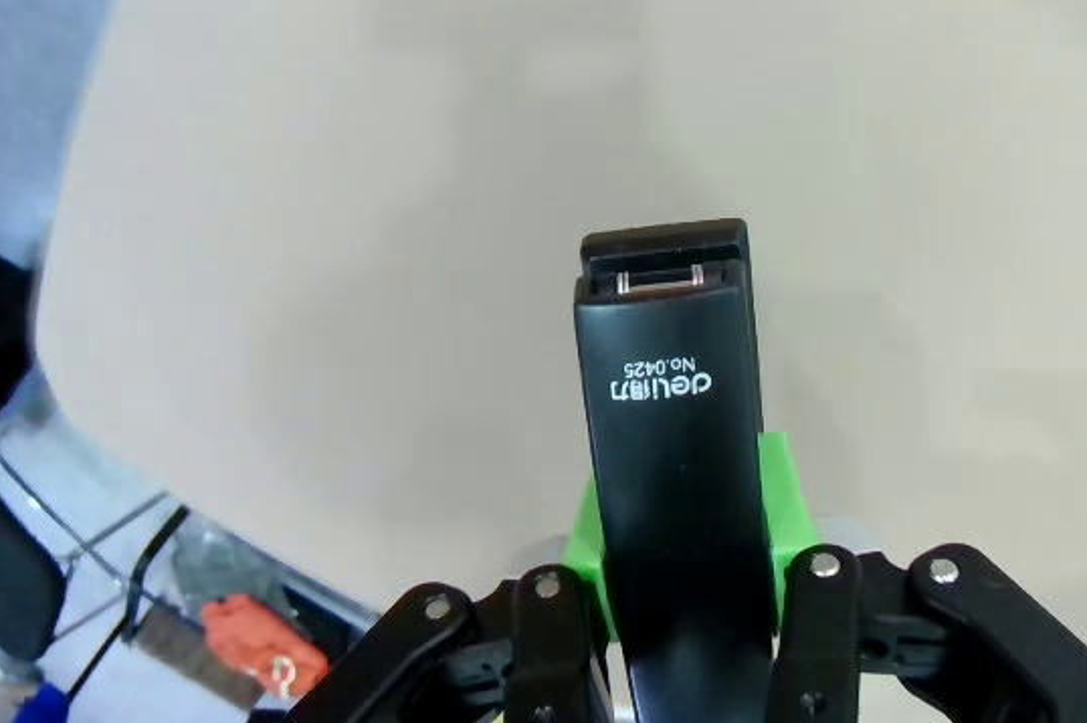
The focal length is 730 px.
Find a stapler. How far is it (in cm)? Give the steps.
Location: (671, 433)
Edge pixels: (596, 488), (763, 475)
Size in the image = √((763 − 596)² + (488 − 475)²) = 168 px
True size ≈ 2.7 cm
Depth = focal length × true size ÷ size in the image = 730 × 2.7 ÷ 168 = 11.7 cm
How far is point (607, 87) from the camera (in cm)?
21.5
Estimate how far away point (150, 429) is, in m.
0.248
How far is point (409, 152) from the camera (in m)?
0.218
